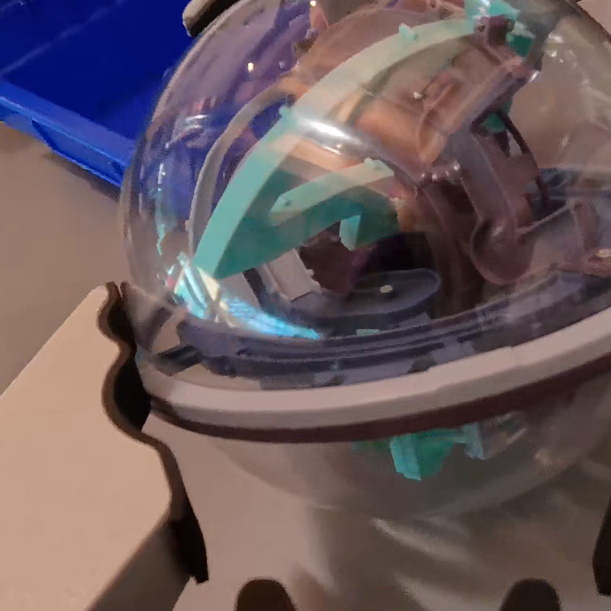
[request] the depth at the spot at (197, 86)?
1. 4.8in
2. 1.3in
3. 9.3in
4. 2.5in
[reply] 1
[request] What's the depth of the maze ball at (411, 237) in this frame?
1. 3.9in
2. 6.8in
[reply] 1
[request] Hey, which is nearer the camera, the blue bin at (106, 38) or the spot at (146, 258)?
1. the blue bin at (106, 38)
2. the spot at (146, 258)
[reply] 2
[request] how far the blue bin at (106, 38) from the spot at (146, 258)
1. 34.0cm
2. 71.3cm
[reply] 1
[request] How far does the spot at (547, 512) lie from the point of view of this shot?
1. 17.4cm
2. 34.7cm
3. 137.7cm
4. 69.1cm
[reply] 1
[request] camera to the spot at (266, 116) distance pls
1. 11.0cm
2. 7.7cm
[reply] 1
